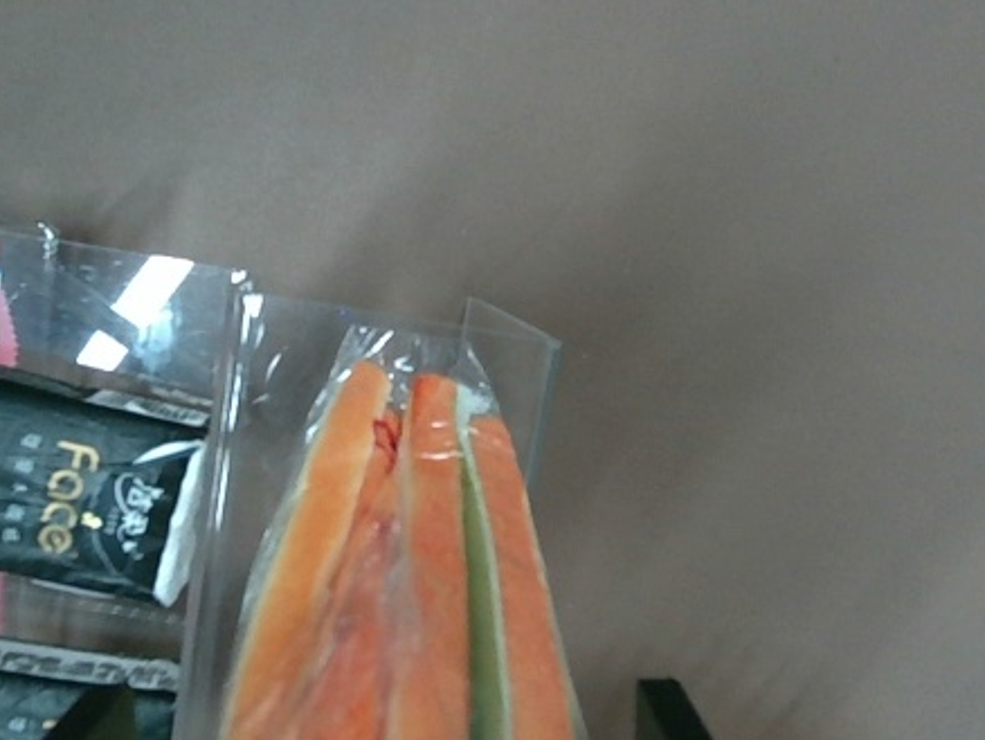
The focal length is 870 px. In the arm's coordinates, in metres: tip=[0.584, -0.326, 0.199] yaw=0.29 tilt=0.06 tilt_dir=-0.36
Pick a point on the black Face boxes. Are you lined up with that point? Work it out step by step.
Black Face boxes: pixel (57, 502)
Where the gripper would land: (394, 690)
Error right in the picture ≈ -0.092 m
Error up in the picture ≈ 0.012 m
Picture right, in the arm's axes = (cos(yaw), sin(yaw)) = (cos(0.29), sin(0.29)) = (0.958, 0.286)
Picture up, in the arm's axes = (-sin(yaw), cos(yaw)) = (-0.286, 0.958)
Move = error right × picture right + error up × picture up = -0.092 × (0.958, 0.286) + 0.012 × (-0.286, 0.958) = (-0.092, -0.015) m
Target = tip + move = (0.584, -0.326) + (-0.092, -0.015) = (0.492, -0.341) m
Length of the move = √((-0.092)² + (-0.015)²) = 0.093 m
Lined up (within 0.02 m)? 0.093 ≥ 0.02, so no
